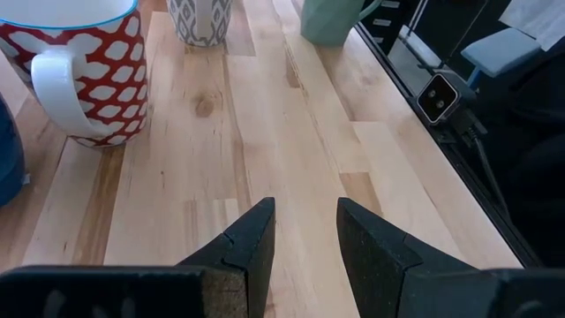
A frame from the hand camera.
| farther item, pixel [26, 92] vs pixel [163, 263] | pixel [26, 92] |
| farther item, pixel [82, 40] vs pixel [426, 110] | pixel [426, 110] |
| farther item, pixel [125, 225] vs pixel [319, 210] | pixel [319, 210] |
| estimated depth of pixel [156, 113] | 0.27 m |
| real distance pixel [319, 210] to pixel [156, 113] | 0.17 m |
